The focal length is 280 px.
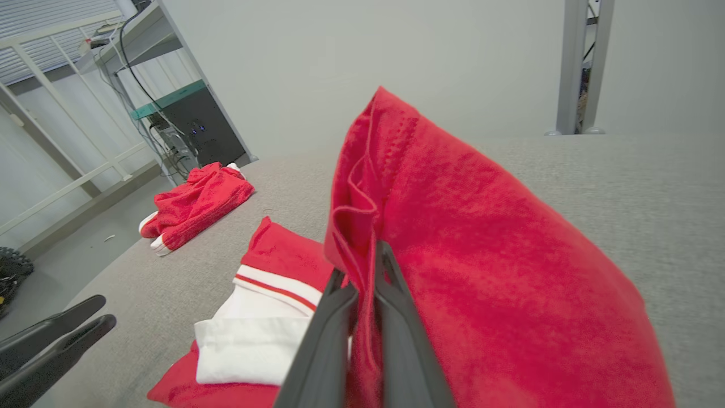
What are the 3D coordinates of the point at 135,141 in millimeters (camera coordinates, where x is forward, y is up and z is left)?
(2102, 640, 1735)

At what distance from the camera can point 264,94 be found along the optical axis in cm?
83.6

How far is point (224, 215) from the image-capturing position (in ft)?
1.32

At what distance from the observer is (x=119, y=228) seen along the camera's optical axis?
1.57 meters

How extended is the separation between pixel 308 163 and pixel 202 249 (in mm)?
220

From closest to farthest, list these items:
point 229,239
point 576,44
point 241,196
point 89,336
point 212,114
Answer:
point 89,336 → point 229,239 → point 241,196 → point 576,44 → point 212,114

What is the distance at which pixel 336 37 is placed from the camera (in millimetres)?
629

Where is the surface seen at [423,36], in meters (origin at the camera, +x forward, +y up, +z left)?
(0.551, 0.375, -0.122)

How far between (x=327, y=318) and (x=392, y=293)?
1.9 centimetres

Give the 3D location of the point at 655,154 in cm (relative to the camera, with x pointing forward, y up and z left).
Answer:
(24.1, 6.4, -26.3)

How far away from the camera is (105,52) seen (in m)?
1.06

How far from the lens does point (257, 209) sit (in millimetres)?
380

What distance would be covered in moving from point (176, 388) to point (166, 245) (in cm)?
23.0

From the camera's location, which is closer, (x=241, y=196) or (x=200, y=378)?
(x=200, y=378)

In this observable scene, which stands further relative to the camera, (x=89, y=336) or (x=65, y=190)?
(x=65, y=190)

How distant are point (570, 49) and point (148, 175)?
2.24m

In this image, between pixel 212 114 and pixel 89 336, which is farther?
pixel 212 114

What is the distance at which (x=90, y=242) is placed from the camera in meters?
1.53

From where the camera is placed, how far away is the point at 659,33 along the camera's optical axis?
1.297ft

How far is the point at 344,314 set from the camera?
7.3cm

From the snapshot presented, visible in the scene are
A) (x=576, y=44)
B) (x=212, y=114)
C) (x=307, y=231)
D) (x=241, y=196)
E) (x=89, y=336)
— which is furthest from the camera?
(x=212, y=114)

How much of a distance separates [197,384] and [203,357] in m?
0.02

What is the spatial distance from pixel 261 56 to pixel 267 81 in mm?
67
